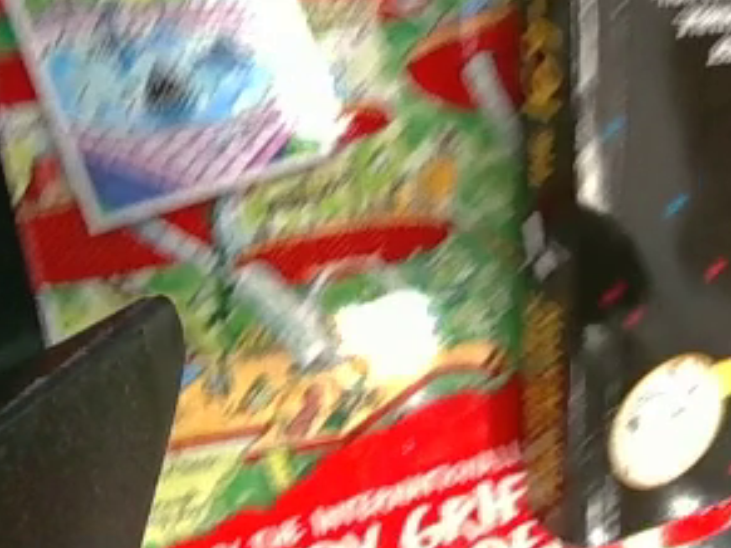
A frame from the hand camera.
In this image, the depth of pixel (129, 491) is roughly 0.13 m.
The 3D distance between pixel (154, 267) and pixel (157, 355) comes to 0.02 m.
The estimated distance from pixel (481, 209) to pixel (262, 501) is 0.06 m.
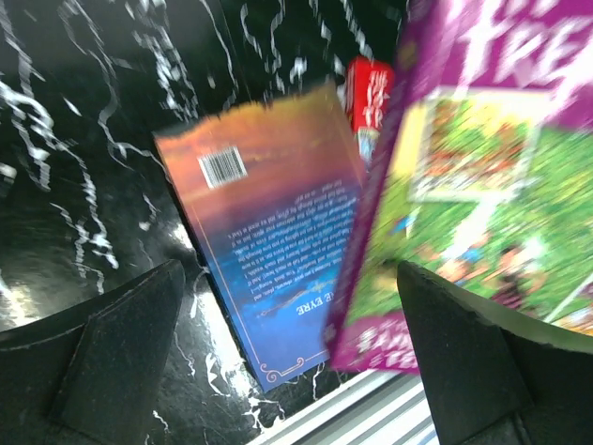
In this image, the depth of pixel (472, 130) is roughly 0.13 m.
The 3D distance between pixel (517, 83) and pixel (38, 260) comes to 0.28 m.
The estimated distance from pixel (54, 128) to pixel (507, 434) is 0.29 m.
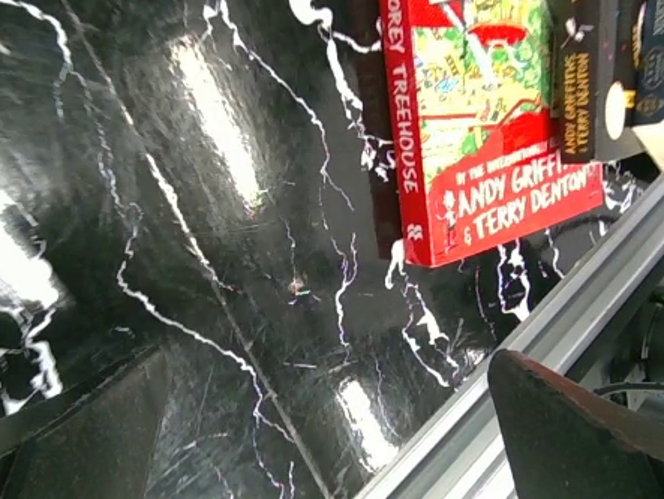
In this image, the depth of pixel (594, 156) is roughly 0.24 m.
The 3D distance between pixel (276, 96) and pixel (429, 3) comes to 0.07 m.
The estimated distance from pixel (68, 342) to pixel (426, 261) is 0.13 m.
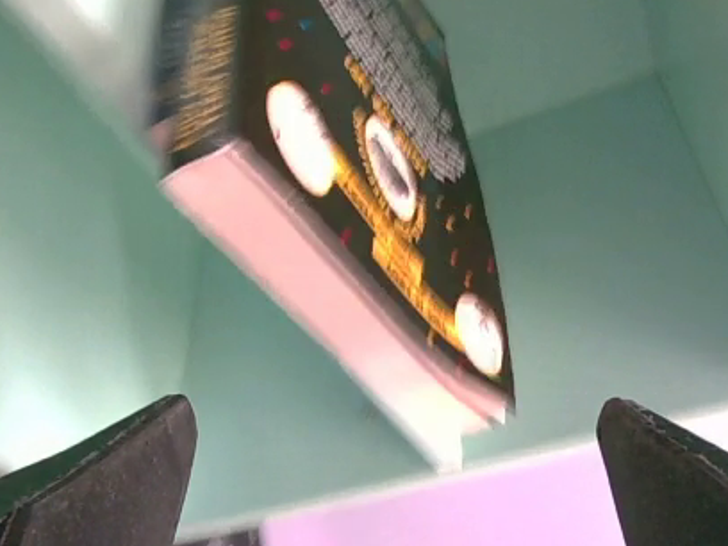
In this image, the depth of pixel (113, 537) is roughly 0.11 m.
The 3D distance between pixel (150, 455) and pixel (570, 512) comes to 0.38 m.
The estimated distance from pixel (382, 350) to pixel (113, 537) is 0.09 m.
